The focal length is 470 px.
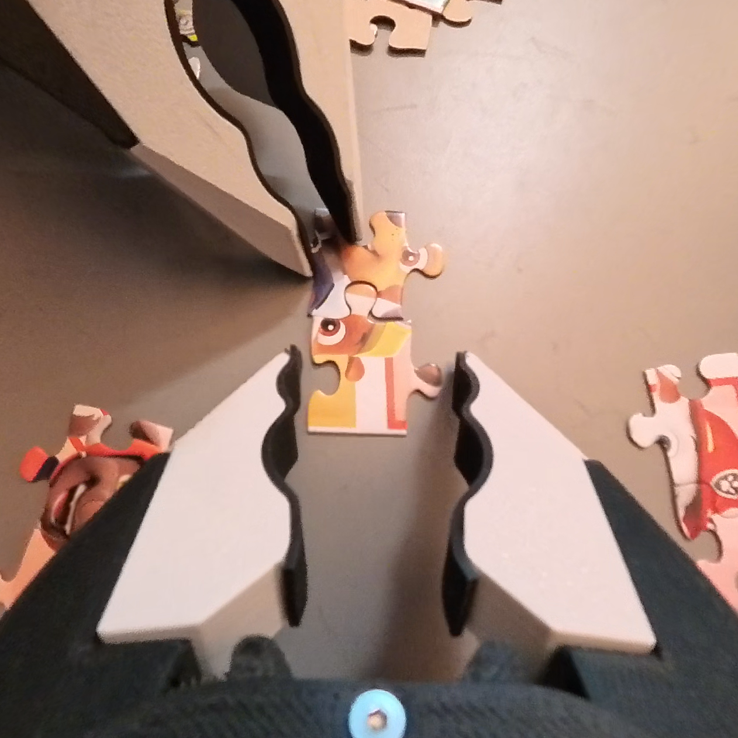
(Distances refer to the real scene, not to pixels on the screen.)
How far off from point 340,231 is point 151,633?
0.433 feet

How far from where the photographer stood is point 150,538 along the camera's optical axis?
74 mm

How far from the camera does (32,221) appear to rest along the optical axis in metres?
0.17

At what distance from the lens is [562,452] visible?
0.298ft

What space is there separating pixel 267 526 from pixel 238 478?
14 millimetres

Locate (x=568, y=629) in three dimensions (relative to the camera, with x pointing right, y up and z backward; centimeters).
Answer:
(2.7, -3.5, -6.0)

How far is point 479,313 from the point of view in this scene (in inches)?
6.39

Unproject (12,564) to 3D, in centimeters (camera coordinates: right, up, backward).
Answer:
(-11.0, -6.1, -14.5)

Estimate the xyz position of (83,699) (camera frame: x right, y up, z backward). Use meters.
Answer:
(-0.033, -0.039, -0.054)

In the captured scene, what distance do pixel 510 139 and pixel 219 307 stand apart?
0.397ft

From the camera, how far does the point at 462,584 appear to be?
2.82 inches

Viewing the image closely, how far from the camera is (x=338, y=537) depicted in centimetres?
14.6

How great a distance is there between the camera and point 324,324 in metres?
0.16

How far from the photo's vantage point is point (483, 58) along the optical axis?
0.18 m

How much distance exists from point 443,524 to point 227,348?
0.301ft

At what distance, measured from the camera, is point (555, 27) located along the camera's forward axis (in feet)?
0.61

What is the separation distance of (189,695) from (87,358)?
0.14 meters
